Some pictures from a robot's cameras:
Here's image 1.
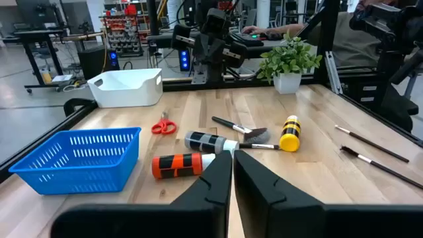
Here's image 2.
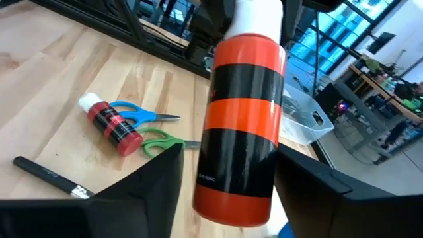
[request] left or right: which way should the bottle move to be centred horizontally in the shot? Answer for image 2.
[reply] right
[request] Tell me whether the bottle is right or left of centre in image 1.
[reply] right
